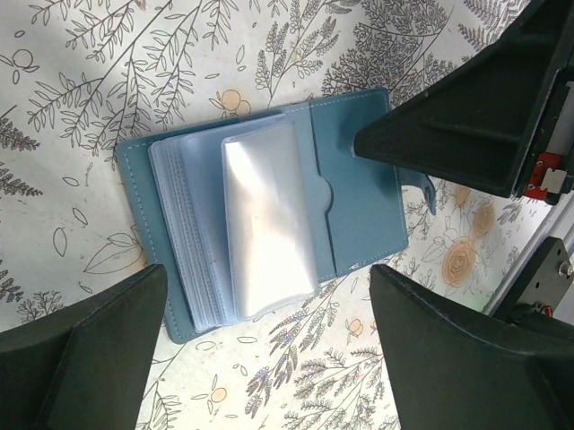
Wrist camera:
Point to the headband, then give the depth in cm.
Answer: This photo doesn't show any headband.
Which one is less deep in the scene, the open card holder seen at x=269, y=210 or the spot at x=461, y=387?
Answer: the spot at x=461, y=387
